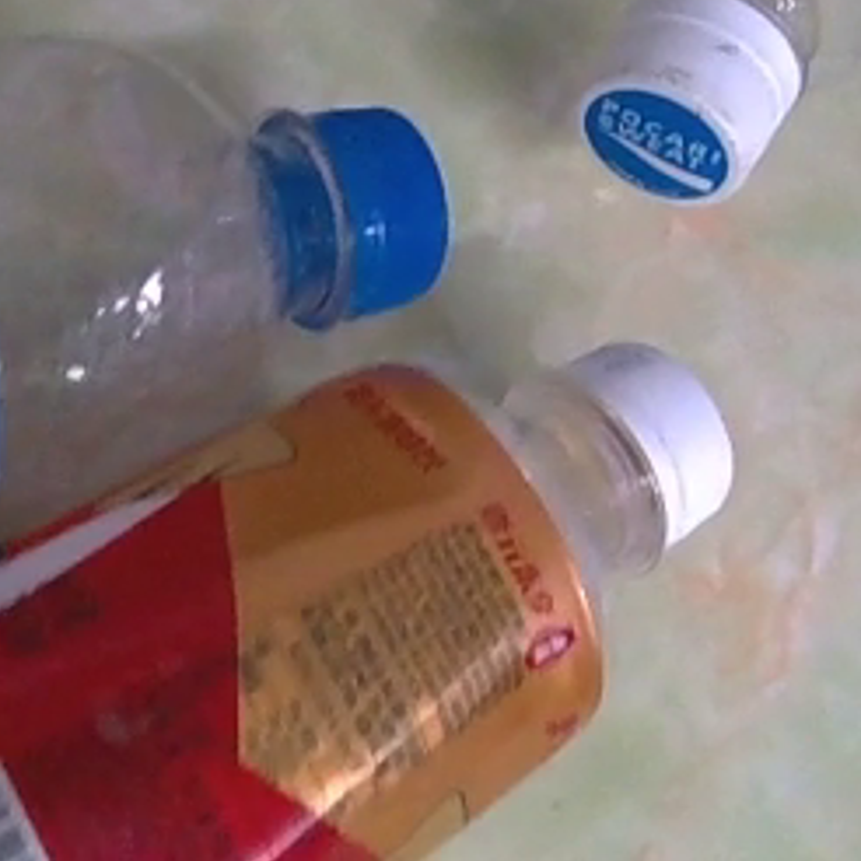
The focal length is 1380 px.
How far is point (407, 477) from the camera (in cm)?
16.3
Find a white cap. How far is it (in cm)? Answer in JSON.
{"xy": [694, 96], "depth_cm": 20.6}
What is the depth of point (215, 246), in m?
0.17
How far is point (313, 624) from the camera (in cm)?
15.0
